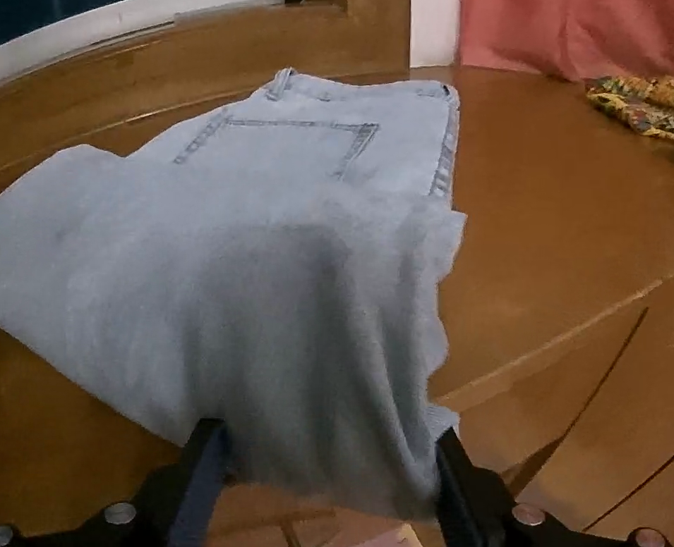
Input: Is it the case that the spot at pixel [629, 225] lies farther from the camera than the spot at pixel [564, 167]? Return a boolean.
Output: False
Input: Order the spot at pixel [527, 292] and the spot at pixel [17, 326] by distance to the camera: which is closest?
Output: spot at pixel [17, 326]
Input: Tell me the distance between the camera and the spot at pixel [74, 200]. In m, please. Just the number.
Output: 0.193
